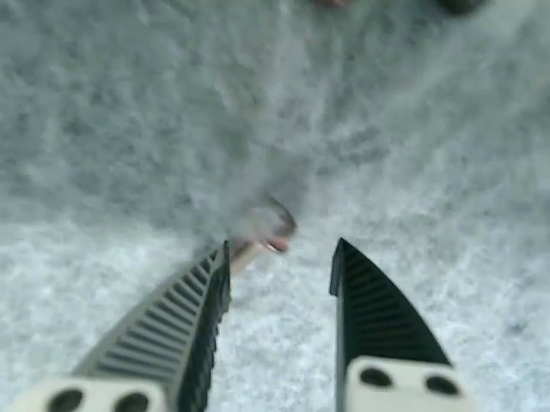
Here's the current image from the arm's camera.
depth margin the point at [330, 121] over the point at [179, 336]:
2.1 inches
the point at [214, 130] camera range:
5.3 inches
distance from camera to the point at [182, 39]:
4.8 inches
